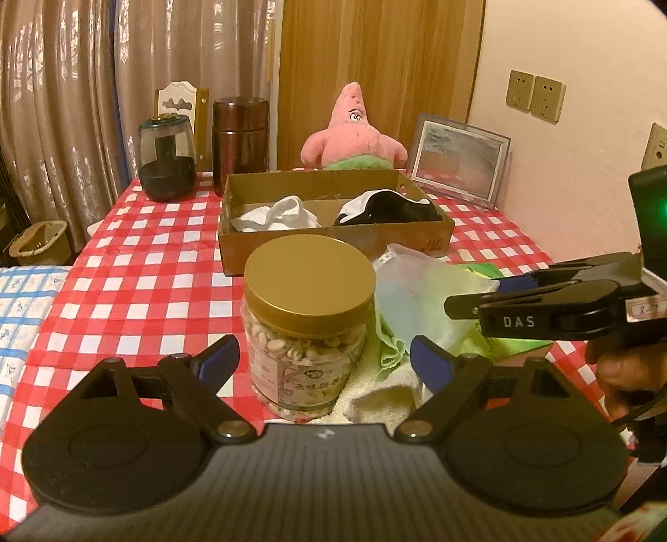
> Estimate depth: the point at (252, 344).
21.7 centimeters
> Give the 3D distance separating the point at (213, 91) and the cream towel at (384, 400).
150.8 centimeters
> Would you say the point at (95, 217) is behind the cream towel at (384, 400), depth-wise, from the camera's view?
yes
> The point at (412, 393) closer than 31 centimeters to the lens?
yes
